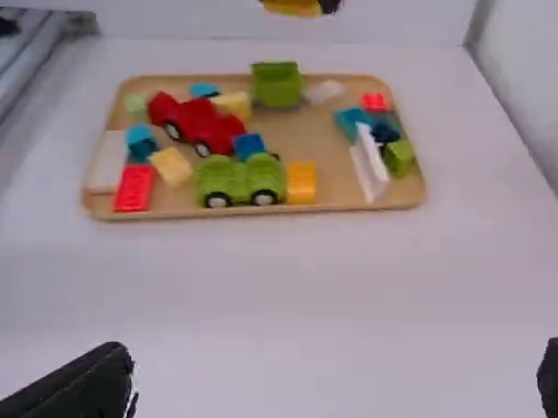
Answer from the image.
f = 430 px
### Which side of the red car do I nudge, right or left, so it ends up closer to the middle of the image?
left

### From which side of the photo should a sideways-moving cover start so that the red car stays visible longer than the orange block at (301, 183), right or left?
right

